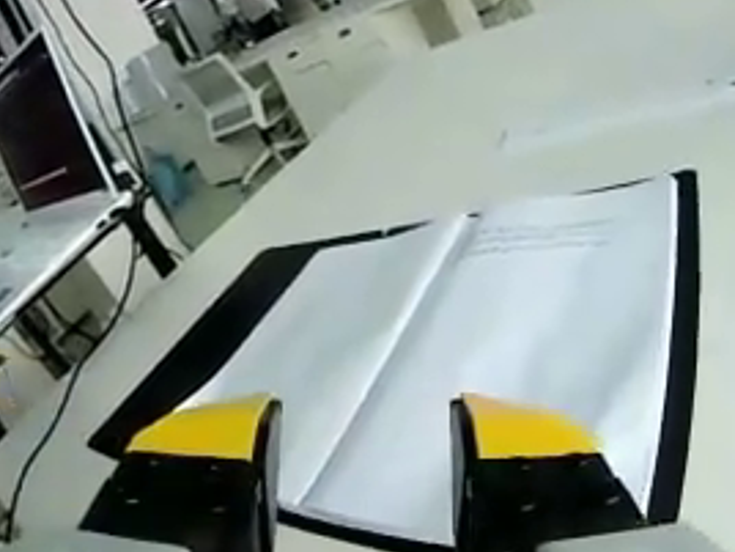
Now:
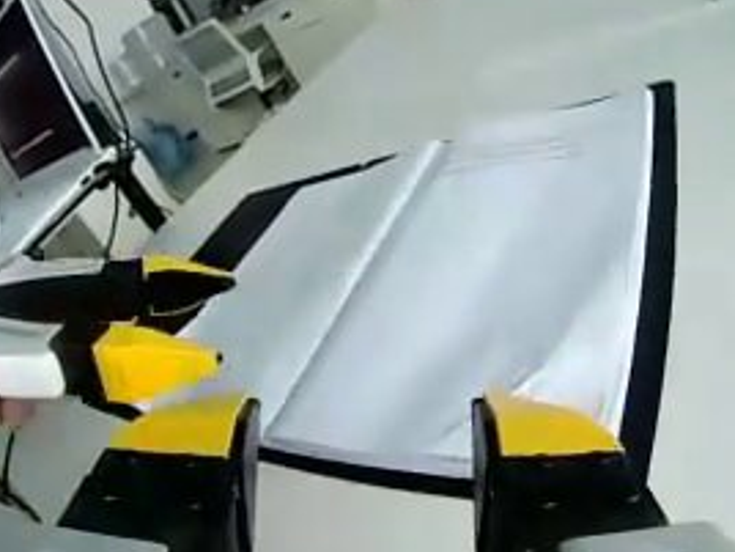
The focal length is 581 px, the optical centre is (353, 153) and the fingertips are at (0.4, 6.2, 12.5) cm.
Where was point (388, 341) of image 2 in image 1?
[421, 421]
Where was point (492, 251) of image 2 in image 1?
[525, 337]
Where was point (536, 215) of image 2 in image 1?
[568, 303]
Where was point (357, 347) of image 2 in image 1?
[390, 424]
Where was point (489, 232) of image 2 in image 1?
[522, 317]
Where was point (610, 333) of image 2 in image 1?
[638, 423]
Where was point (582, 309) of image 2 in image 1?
[613, 401]
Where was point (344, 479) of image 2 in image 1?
[373, 547]
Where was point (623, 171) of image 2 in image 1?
[650, 262]
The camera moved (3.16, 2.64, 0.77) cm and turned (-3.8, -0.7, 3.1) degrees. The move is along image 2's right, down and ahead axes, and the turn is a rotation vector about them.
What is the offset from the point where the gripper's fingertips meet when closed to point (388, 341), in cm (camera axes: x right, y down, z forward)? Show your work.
In image 1: (421, 421)
Lens distortion: too large to triangulate
Estimated depth ~ 30.2 cm
Right of the camera ~ 1.8 cm
Down from the camera ~ 10.2 cm
From the fingertips = (right, down, depth) - fingertips = (1.8, 10.2, 30.2) - (0.4, 6.2, 12.5) = (1.4, 4.0, 17.7) cm
Would closing now pinch that exact spot? no
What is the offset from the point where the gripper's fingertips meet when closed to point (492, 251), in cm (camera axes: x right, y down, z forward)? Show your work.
In image 1: (525, 337)
Lens distortion: too large to triangulate
Estimated depth ~ 32.6 cm
Right of the camera ~ 8.0 cm
Down from the camera ~ 5.7 cm
From the fingertips = (right, down, depth) - fingertips = (8.0, 5.7, 32.6) - (0.4, 6.2, 12.5) = (7.6, -0.5, 20.1) cm
Would closing now pinch that exact spot? no
